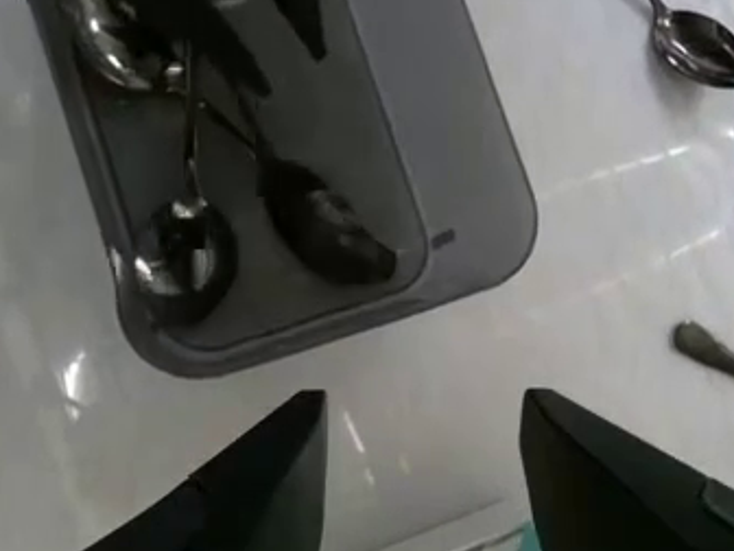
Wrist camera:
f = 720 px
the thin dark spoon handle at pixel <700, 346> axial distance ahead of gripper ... 220 millimeters
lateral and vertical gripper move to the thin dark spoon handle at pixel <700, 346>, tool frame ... right: 145 millimeters; down: 81 millimeters
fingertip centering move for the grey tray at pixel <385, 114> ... left: 7 millimeters; up: 25 millimeters
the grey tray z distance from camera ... 318 millimeters
